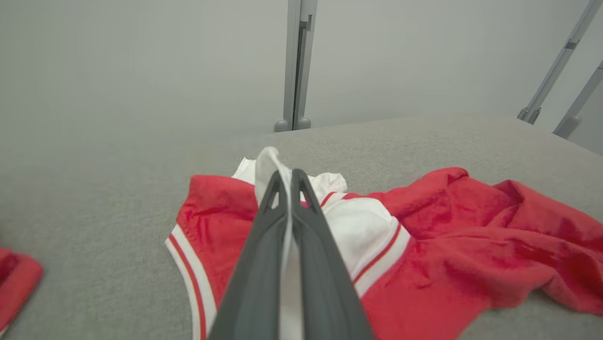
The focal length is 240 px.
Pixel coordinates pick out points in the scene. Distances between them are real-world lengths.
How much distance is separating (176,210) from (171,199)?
19mm

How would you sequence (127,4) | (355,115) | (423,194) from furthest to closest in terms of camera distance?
(355,115), (127,4), (423,194)

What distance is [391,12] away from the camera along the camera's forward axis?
579 millimetres

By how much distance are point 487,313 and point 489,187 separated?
0.375 ft

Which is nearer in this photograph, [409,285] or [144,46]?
[409,285]

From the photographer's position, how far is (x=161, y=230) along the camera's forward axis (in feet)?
0.668

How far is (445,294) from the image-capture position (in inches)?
6.20

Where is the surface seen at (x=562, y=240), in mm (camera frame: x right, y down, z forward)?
(199, 54, 179)

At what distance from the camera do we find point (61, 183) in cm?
24.6

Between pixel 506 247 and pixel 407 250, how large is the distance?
77 millimetres

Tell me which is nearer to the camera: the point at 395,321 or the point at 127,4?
the point at 395,321

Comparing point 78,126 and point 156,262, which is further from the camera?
point 78,126

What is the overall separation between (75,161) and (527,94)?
1.443m

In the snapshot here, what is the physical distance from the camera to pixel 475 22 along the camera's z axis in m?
0.680

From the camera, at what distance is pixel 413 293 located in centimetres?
15.5

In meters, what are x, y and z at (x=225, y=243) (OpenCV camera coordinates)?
(-0.059, 0.057, 0.187)

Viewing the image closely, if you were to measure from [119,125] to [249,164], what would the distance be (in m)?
0.438

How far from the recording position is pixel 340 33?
0.571m

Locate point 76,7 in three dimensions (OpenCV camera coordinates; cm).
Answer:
(-39.4, -28.4, 37.7)

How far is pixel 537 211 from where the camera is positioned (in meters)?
0.194

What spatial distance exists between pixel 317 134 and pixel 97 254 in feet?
0.964

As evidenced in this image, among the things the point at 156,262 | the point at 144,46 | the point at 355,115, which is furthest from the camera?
the point at 355,115

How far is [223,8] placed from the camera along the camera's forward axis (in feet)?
1.507
